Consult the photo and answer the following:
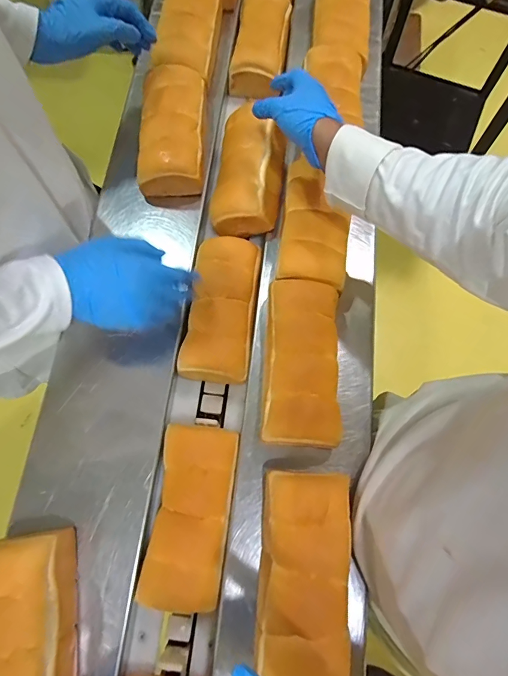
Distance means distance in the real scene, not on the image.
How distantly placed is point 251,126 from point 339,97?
12.9 centimetres

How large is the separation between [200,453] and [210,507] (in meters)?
0.06

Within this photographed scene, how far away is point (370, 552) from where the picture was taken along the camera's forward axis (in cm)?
39.6

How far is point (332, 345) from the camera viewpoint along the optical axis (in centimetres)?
46.3

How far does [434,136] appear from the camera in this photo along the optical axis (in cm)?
161.7

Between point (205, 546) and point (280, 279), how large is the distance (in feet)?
1.04

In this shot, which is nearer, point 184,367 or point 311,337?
point 311,337

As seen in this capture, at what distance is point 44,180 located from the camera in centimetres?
42.5

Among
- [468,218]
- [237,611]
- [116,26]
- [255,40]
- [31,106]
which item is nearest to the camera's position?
[468,218]

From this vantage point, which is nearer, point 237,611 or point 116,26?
point 237,611

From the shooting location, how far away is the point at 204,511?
44.9 centimetres

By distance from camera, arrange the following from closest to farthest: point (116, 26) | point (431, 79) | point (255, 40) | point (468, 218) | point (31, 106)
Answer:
point (468, 218), point (31, 106), point (116, 26), point (255, 40), point (431, 79)

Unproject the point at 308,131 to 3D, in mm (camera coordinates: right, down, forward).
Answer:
(58, -222, 437)

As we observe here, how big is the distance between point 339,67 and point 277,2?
237 millimetres

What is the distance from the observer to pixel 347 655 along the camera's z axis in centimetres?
37.4

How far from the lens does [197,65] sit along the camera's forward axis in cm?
62.0

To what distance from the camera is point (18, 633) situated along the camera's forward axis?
1.238 ft

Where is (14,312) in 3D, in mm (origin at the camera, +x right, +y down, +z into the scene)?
(-225, -24, 382)

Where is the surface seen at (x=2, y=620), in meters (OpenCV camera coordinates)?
(-0.234, 0.263, 0.379)

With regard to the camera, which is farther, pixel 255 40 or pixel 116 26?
pixel 255 40

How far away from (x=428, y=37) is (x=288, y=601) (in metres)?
2.56

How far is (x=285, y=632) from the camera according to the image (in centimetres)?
38.0

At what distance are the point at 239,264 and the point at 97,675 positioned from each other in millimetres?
495
